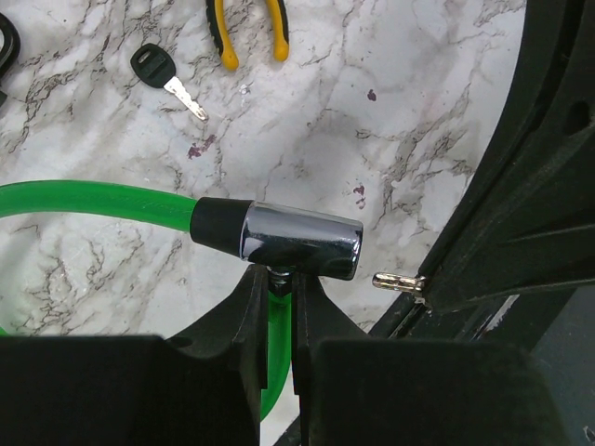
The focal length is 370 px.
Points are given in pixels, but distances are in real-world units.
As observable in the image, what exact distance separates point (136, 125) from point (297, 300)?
8.52 inches

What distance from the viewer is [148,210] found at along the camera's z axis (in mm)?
128

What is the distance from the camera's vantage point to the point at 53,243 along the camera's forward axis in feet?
0.827

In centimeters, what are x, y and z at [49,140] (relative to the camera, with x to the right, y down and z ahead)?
(-17.2, -5.9, 24.7)

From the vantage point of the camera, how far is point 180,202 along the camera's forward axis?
128 mm

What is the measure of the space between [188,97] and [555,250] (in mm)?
245

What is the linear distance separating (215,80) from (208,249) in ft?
0.417

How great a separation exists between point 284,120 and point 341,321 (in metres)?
0.226

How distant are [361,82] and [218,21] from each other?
0.393 feet

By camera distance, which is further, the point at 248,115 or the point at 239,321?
the point at 248,115

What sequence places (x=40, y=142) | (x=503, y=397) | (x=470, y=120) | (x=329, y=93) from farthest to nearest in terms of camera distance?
(x=470, y=120) → (x=329, y=93) → (x=40, y=142) → (x=503, y=397)

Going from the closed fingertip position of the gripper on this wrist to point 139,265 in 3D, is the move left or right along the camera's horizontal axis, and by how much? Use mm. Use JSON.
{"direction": "left", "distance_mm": 112}

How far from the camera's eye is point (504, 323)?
35.4 centimetres

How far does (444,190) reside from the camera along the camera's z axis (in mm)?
328

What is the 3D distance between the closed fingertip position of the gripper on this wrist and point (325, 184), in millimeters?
162

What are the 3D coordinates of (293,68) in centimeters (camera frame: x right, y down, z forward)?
(-0.6, -12.5, 28.5)

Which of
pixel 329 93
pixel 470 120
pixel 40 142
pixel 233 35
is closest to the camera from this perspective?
pixel 40 142

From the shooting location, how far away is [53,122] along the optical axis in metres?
0.246

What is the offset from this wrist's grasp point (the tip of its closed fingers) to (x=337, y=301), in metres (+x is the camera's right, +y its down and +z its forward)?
(0.038, 0.044, 0.161)

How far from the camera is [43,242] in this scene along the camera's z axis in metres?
0.251

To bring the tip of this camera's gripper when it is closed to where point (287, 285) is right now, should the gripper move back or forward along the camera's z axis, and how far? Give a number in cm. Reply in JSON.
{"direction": "back", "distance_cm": 2.3}

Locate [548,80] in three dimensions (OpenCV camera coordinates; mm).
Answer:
(77, -45, 111)

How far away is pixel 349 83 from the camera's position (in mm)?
297

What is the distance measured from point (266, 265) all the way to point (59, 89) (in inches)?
8.79

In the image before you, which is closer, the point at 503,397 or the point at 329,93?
the point at 503,397

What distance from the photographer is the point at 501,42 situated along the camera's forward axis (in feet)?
1.085

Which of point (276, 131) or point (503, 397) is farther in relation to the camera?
point (276, 131)
